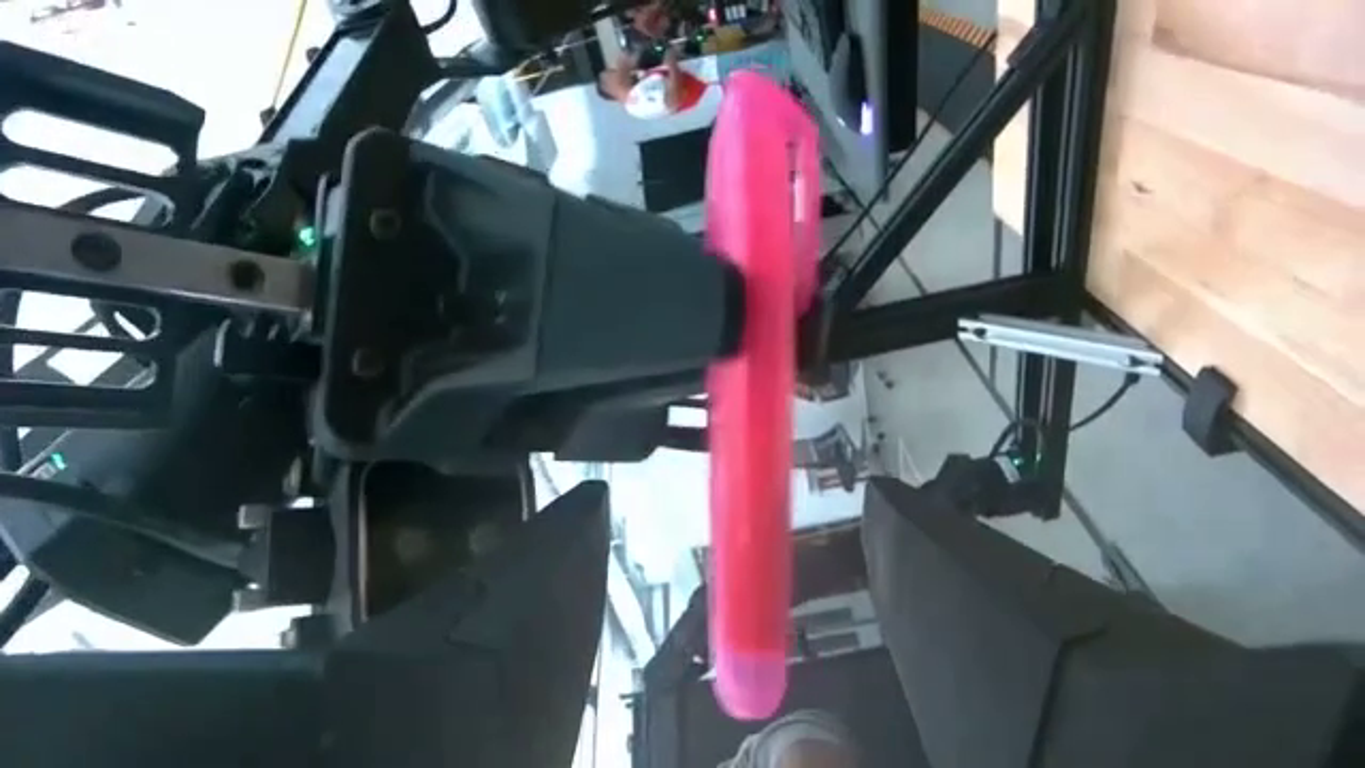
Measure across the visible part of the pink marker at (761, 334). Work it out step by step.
Physical size: about 8.6 cm
Edges: (761, 75), (761, 717)
Size in pixels = 717 - 75 = 642 px
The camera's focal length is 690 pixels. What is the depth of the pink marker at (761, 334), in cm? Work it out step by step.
Depth = focal length * physical size / size in pixels = 690 * 8.6 / 642 = 9.2 cm
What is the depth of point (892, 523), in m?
0.094
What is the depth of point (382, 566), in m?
0.157
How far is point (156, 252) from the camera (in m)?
0.114
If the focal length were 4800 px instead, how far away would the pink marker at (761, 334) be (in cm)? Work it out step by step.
Depth = focal length * physical size / size in pixels = 4800 * 8.6 / 642 = 64.3 cm
